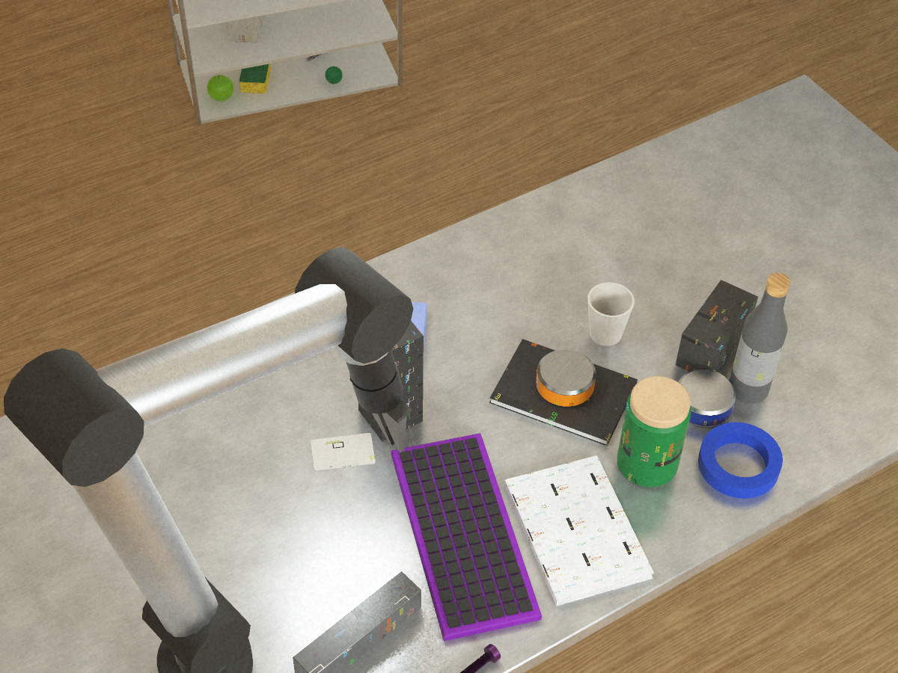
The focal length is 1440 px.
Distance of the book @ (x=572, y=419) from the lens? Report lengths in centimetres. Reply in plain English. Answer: By my estimate, the book @ (x=572, y=419) is 206 cm from the camera.
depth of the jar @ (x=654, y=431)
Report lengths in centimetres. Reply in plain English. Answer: From the viewpoint of this photo, the jar @ (x=654, y=431) is 190 cm away.
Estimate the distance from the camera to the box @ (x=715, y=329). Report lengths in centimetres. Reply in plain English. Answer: The estimated depth of the box @ (x=715, y=329) from the camera is 209 cm.
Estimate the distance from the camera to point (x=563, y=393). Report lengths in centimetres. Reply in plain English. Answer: Point (x=563, y=393) is at a depth of 205 cm.
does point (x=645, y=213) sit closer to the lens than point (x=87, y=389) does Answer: no
